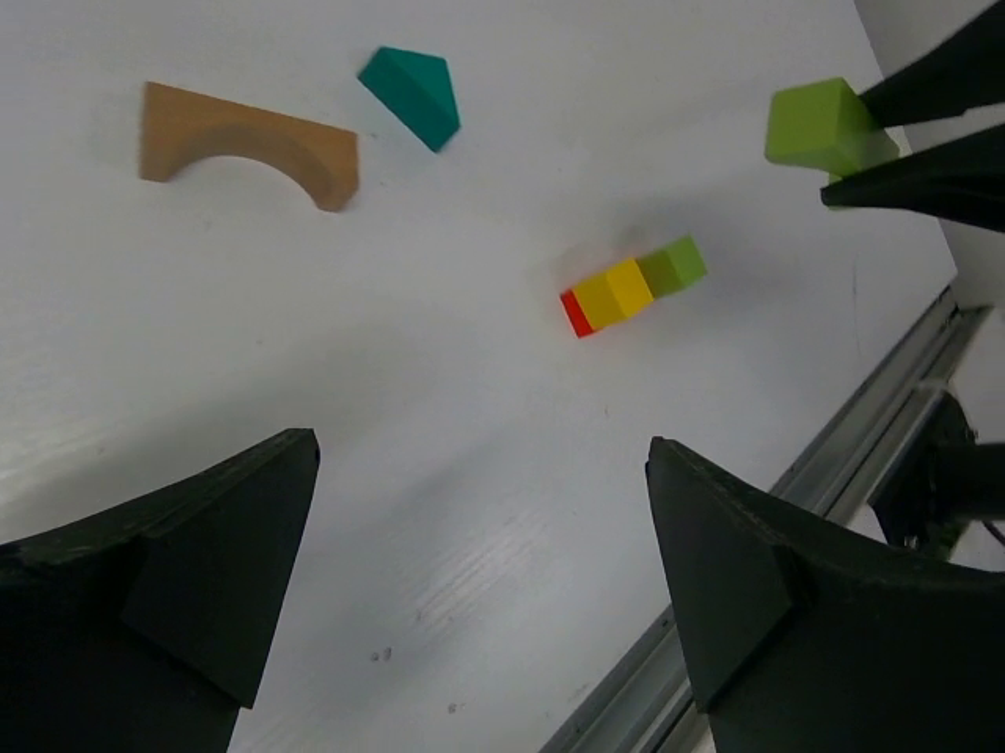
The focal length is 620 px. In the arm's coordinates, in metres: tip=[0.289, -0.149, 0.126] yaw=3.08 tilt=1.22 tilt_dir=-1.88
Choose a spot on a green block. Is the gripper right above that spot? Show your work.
Green block: pixel (822, 129)
Going straight down, the gripper lands at: (328, 487)
Gap right in the image ≈ 0.116 m
Gap up in the image ≈ 0.118 m
Image right, in the arm's axes = (cos(yaw), sin(yaw)) = (cos(3.08), sin(3.08)) = (-0.998, 0.062)
Image up, in the arm's axes = (-sin(yaw), cos(yaw)) = (-0.062, -0.998)
Move = gap right × image right + gap up × image up = 0.116 × (-0.998, 0.062) + 0.118 × (-0.062, -0.998) = (-0.123, -0.111) m
New position = tip + move = (0.289, -0.149) + (-0.123, -0.111) = (0.166, -0.260) m
Distance to move = √((-0.123)² + (-0.111)²) = 0.166 m
Lined up (within 0.02 m)? 0.166 ≥ 0.02, so no
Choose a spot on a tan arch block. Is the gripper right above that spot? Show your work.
Tan arch block: pixel (190, 126)
Going straight down, the gripper lands at: (328, 487)
Gap right in the image ≈ -0.068 m
Gap up in the image ≈ 0.117 m
Image right, in the arm's axes = (cos(yaw), sin(yaw)) = (cos(3.08), sin(3.08)) = (-0.998, 0.062)
Image up, in the arm's axes = (-sin(yaw), cos(yaw)) = (-0.062, -0.998)
Move = gap right × image right + gap up × image up = -0.068 × (-0.998, 0.062) + 0.117 × (-0.062, -0.998) = (0.061, -0.121) m
New position = tip + move = (0.289, -0.149) + (0.061, -0.121) = (0.350, -0.270) m
Distance to move = √(0.061² + (-0.121)²) = 0.136 m
Lined up (within 0.02 m)? 0.136 ≥ 0.02, so no
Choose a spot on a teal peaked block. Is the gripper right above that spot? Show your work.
Teal peaked block: pixel (410, 82)
Going straight down, the gripper lands at: (328, 487)
Gap right in the image ≈ 0.012 m
Gap up in the image ≈ 0.173 m
Image right, in the arm's axes = (cos(yaw), sin(yaw)) = (cos(3.08), sin(3.08)) = (-0.998, 0.062)
Image up, in the arm's axes = (-sin(yaw), cos(yaw)) = (-0.062, -0.998)
Move = gap right × image right + gap up × image up = 0.012 × (-0.998, 0.062) + 0.173 × (-0.062, -0.998) = (-0.023, -0.172) m
New position = tip + move = (0.289, -0.149) + (-0.023, -0.172) = (0.266, -0.321) m
Distance to move = √((-0.023)² + (-0.172)²) = 0.174 m
Lined up (within 0.02 m)? 0.174 ≥ 0.02, so no
